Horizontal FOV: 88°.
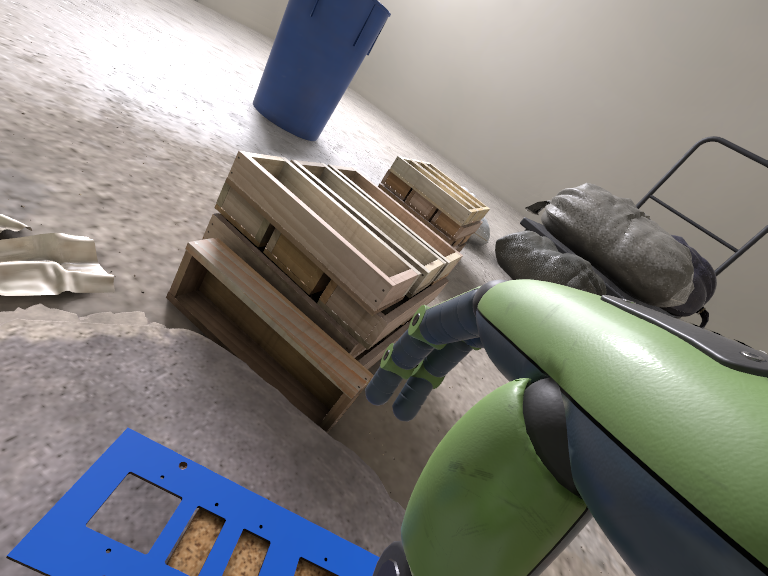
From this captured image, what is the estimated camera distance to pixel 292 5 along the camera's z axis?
1.153m

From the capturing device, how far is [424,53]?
3.180 meters

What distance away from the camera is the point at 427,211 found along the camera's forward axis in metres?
1.043

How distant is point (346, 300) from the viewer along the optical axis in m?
0.451

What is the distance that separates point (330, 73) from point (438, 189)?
541 mm

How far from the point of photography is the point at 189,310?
0.457m

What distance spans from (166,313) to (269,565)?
302 mm

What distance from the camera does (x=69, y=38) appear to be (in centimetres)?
90.2

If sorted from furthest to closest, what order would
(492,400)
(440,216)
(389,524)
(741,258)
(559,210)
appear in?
(741,258) → (559,210) → (440,216) → (389,524) → (492,400)

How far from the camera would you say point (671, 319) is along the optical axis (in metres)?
0.077

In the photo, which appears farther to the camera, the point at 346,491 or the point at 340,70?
the point at 340,70

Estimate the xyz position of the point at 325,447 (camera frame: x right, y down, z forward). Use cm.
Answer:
(-5.5, 15.0, 37.7)

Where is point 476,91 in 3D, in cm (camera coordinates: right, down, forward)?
(71.9, -152.8, 311.8)

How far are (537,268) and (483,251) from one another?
0.743 ft

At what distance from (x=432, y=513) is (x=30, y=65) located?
0.997 m

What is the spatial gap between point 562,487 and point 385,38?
379.3cm

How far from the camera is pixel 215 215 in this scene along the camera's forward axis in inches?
19.52

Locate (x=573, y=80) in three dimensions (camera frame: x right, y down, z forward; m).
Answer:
(1.359, -1.488, 2.876)

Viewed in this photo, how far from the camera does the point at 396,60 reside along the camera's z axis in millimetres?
3269

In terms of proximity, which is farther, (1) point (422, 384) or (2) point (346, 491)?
(2) point (346, 491)

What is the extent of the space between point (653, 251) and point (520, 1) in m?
2.435

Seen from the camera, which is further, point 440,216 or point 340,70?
point 340,70

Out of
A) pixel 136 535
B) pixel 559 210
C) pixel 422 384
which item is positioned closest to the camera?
pixel 422 384
